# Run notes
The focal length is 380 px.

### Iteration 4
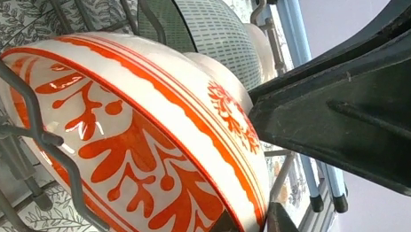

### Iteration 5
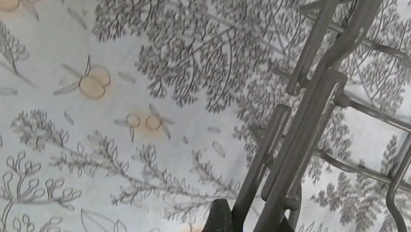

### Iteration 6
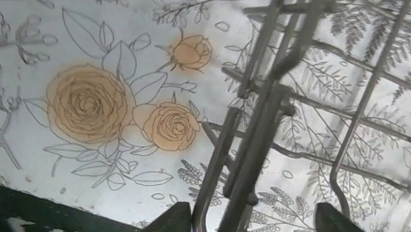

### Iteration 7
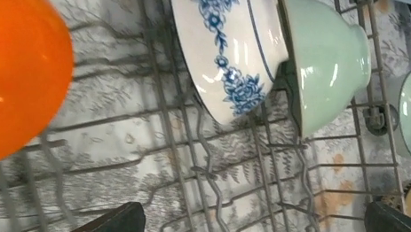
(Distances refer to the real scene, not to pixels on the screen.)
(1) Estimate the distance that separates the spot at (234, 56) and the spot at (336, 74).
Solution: 87 millimeters
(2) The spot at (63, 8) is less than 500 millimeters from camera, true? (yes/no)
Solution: Yes
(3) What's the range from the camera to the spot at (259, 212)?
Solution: 353 millimeters
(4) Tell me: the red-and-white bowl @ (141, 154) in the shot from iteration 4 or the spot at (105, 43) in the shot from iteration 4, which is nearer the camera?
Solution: The spot at (105, 43) in the shot from iteration 4
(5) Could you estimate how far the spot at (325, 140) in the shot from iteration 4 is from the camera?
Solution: 156 millimeters
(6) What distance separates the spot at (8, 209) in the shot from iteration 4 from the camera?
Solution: 187 millimeters
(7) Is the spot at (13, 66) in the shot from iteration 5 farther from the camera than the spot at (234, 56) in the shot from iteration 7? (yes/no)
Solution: No
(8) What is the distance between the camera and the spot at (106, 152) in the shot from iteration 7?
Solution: 284 millimeters
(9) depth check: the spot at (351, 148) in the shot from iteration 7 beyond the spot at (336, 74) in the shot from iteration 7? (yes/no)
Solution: Yes
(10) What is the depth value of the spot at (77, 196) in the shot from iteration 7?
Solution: 270 millimeters
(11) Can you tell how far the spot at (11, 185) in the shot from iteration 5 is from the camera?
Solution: 188 millimeters
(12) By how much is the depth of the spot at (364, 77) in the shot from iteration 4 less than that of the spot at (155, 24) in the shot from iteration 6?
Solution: 45 millimeters
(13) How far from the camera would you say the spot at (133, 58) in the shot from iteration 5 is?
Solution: 178 millimeters
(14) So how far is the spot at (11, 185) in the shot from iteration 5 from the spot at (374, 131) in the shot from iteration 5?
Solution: 176 millimeters
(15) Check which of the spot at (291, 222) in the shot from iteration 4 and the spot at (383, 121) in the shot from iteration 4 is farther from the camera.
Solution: The spot at (383, 121) in the shot from iteration 4
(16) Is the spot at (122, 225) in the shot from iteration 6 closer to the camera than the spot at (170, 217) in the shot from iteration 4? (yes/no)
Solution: No
